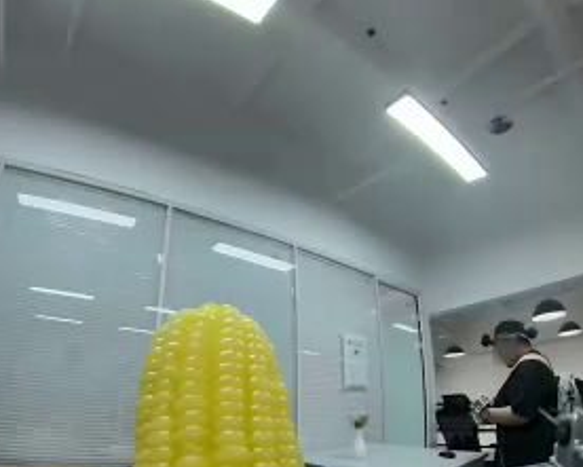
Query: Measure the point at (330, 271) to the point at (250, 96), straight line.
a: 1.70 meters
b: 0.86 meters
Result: a
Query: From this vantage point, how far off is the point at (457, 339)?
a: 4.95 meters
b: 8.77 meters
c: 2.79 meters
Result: a
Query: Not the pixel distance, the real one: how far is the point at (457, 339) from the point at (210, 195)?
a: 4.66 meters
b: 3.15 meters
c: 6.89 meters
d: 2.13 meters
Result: a
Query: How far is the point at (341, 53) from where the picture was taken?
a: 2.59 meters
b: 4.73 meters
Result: a
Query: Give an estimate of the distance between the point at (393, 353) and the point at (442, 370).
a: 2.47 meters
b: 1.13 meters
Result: a
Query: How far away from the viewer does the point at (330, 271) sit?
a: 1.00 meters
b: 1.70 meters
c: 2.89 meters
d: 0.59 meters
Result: c
